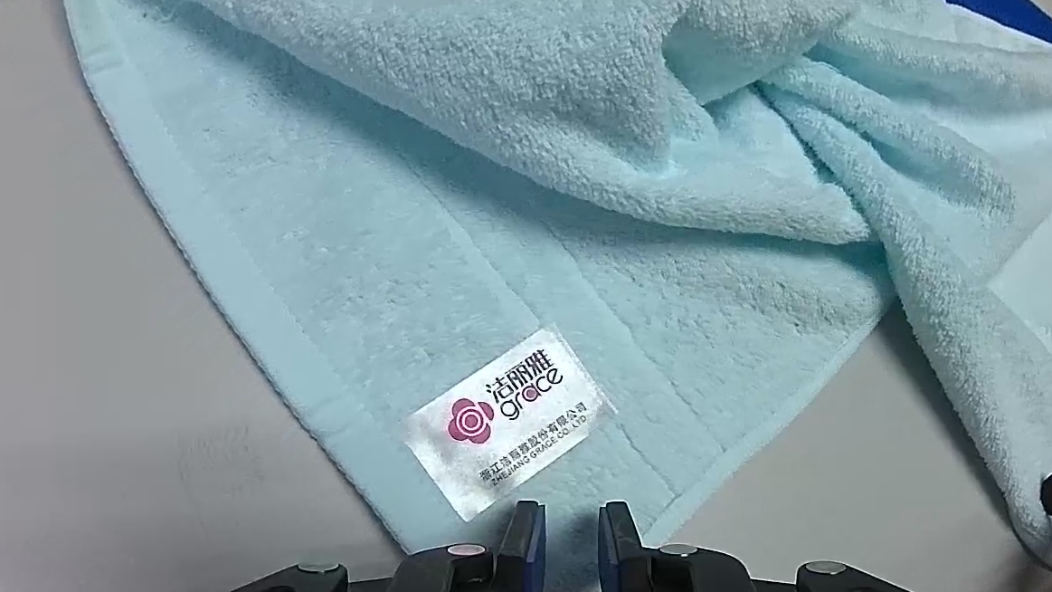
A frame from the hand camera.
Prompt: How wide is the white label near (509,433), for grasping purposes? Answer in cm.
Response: 3.0 cm.

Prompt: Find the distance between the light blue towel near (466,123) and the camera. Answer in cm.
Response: 15.9 cm.

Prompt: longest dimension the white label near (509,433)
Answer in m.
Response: 0.050 m.

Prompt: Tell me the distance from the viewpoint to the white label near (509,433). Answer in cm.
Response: 17.5 cm.

